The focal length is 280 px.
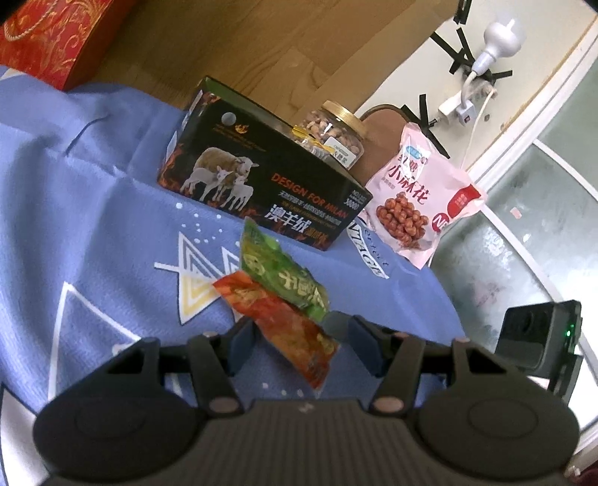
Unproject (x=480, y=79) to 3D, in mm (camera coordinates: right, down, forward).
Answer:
(372, -378, 413)

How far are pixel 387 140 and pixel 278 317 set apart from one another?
47.2 centimetres

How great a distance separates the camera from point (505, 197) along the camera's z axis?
1.979 feet

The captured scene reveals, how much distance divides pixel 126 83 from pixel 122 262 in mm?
336

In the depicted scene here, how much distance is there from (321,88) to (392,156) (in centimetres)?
20.6

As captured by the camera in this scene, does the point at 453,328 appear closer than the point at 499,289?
Yes

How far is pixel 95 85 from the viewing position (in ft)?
0.718

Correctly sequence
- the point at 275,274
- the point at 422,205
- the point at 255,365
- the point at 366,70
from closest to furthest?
the point at 255,365 → the point at 275,274 → the point at 366,70 → the point at 422,205

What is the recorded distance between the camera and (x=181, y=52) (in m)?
0.288

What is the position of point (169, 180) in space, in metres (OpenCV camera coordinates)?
(-0.107, -0.060, 0.196)

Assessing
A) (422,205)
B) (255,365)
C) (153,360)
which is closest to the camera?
(153,360)

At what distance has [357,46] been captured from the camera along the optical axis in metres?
0.360

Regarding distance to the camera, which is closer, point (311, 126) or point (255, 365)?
point (255, 365)

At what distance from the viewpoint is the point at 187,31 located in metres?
0.267

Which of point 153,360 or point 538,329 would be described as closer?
point 153,360

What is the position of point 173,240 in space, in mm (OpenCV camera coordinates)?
(-85, -11, 166)

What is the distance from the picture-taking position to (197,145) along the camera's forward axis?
185 mm

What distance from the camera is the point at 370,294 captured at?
0.316m

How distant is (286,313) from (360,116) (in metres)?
0.447

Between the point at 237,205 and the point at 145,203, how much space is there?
88mm

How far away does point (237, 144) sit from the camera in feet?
0.646

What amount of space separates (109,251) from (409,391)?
150 millimetres

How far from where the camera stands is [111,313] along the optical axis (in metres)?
0.104
